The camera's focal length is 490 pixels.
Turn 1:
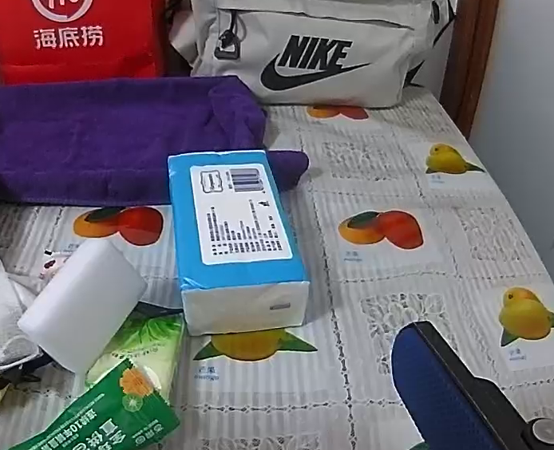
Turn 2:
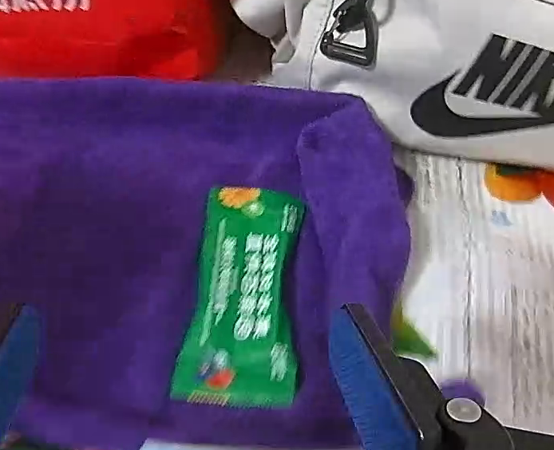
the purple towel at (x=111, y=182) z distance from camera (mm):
283
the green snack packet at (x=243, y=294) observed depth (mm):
244
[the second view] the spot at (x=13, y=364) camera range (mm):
86
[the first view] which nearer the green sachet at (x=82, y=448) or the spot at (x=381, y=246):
green sachet at (x=82, y=448)
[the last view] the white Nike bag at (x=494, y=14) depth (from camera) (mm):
234
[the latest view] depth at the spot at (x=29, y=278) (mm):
243
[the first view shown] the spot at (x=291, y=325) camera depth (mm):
371
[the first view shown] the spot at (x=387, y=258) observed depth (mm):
434
